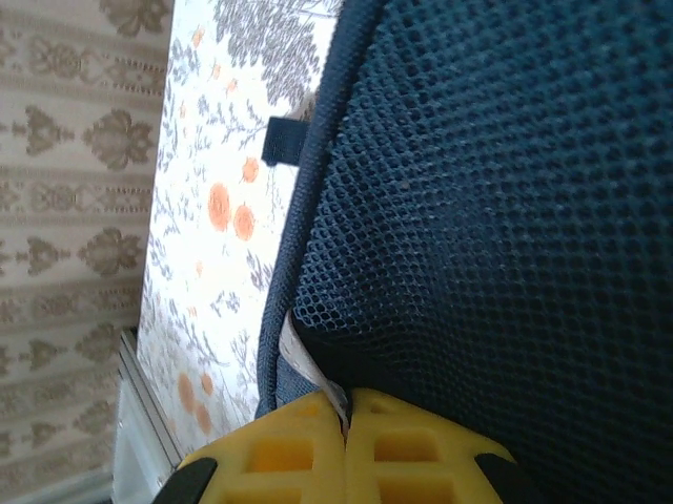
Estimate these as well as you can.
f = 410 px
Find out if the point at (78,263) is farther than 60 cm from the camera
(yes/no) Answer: No.
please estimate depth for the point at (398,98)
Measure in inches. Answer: Its depth is about 3.0 in.
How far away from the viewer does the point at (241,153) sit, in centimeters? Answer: 29.9 cm or so.
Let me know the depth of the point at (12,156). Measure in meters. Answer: 0.398 m, roughly.
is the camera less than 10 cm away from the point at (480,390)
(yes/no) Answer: Yes.
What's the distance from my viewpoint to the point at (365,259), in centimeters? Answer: It's about 9.0 cm away.
